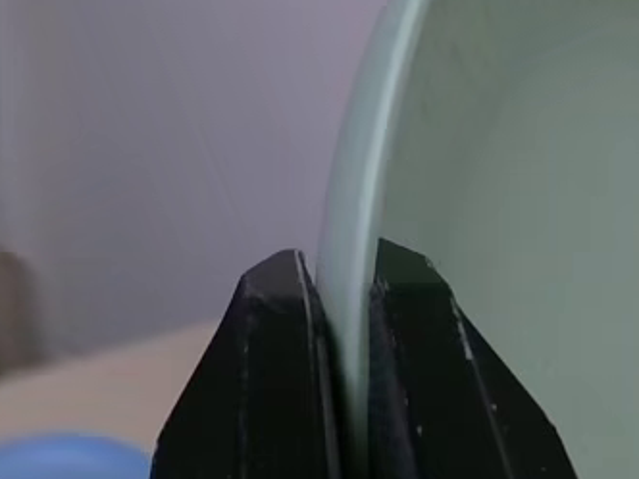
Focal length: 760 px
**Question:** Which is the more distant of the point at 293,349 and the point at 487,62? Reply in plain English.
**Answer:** The point at 487,62 is the farther one.

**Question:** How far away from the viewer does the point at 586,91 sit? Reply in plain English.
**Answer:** Estimated at 5.7 inches.

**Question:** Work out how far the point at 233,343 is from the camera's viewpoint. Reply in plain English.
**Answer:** Maybe 2.8 inches.

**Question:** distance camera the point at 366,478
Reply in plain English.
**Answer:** It's about 2.8 inches away.

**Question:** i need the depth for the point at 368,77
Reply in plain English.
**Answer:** Its depth is about 3.3 inches.

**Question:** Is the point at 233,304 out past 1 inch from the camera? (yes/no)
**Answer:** yes

